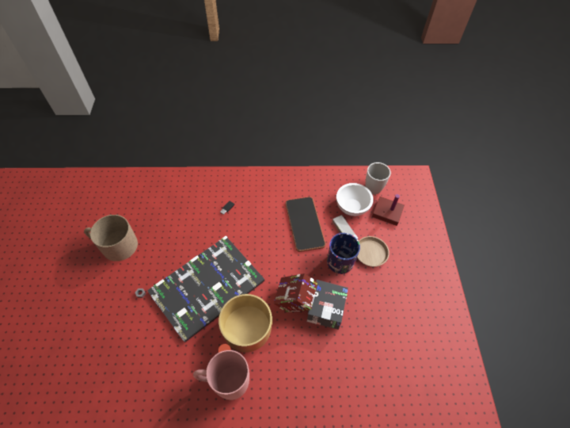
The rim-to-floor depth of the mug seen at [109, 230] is 6.9 cm.
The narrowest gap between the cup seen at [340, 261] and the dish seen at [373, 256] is 0.7 cm.
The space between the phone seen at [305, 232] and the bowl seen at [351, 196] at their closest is 5.9 cm.
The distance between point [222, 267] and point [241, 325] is 15.0 cm.
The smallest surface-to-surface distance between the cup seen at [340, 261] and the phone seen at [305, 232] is 2.1 cm.
